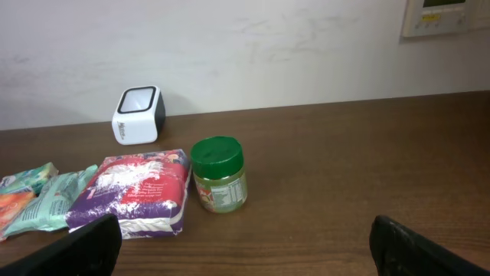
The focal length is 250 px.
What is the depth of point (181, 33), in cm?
54.5
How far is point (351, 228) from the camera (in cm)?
29.3
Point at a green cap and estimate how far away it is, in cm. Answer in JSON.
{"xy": [217, 153], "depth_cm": 30.6}
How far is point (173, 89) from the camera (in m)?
0.61
